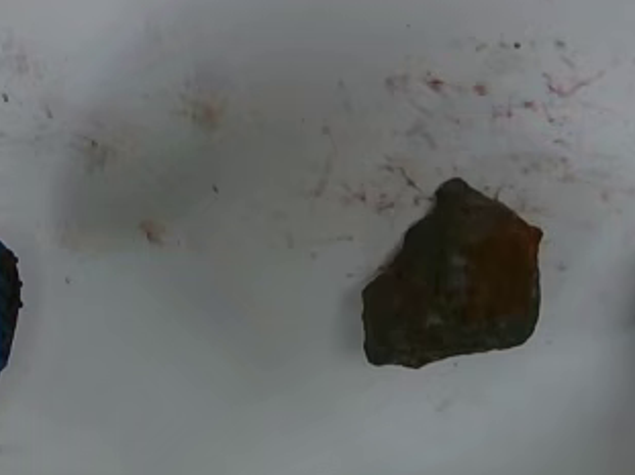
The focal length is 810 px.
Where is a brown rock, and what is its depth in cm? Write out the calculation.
Position in the image: (456, 294)
Edges: (407, 366), (517, 217)
Span in the image = √((517 - 407)² + (366 - 217)²) = 185 px
Physical span ≈ 2.6 cm
Depth = focal length · physical span / span in the image = 810 · 2.6 / 185 = 11.4 cm
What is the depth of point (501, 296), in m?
0.109
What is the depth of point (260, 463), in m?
0.145
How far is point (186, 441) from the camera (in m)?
0.144
